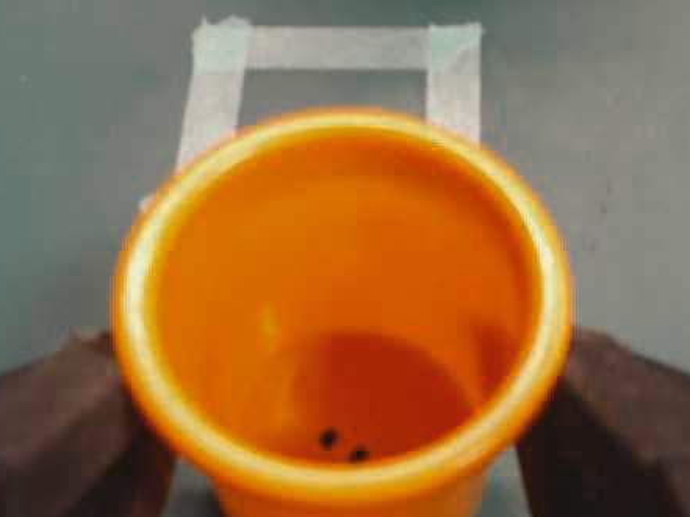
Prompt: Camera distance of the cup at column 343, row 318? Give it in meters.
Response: Approximately 0.157 meters.

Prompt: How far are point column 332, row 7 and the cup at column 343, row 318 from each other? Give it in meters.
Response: About 0.099 meters.

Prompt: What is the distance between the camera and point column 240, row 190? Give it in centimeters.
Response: Looks like 13.4 centimeters.

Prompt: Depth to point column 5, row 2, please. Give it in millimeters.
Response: Roughly 236 millimeters.

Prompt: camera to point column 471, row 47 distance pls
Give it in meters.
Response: 0.222 meters or so.

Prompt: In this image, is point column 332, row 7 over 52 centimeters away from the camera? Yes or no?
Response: No.

